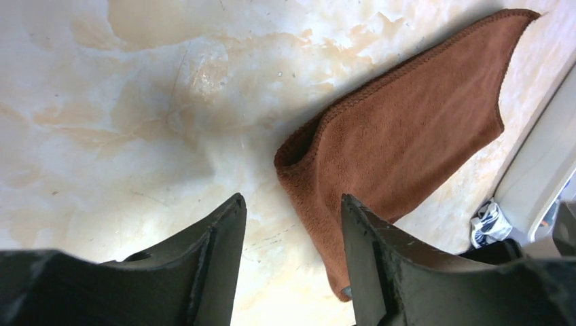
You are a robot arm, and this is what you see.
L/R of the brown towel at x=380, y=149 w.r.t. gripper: right
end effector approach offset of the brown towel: 3 inches
